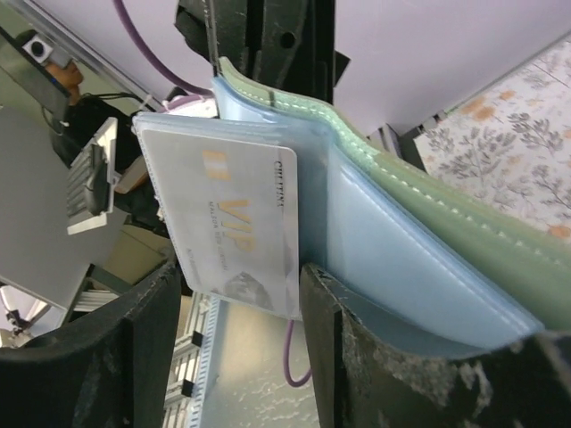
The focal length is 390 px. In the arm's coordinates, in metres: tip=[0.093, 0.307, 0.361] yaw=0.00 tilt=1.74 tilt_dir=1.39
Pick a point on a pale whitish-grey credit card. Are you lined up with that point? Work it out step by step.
Pale whitish-grey credit card: at (239, 223)
Where the gripper would land if it went straight down: (239, 265)
Error right in the image ≈ 0.015 m
Error up in the image ≈ -0.001 m
Image right, in the arm's axes = (cos(yaw), sin(yaw)) = (cos(0.00), sin(0.00)) = (1.000, 0.000)
Image up, in the arm's axes = (-sin(yaw), cos(yaw)) = (0.000, 1.000)
Move = error right × image right + error up × image up = 0.015 × (1.000, 0.000) + (-0.001) × (0.000, 1.000) = (0.015, -0.001) m
Goal = tip + move = (0.093, 0.307) + (0.015, -0.001) = (0.108, 0.306) m
Distance to move = √(0.015² + (-0.001)²) = 0.015 m
Lined up (within 0.02 m)? 0.015 < 0.02, so yes
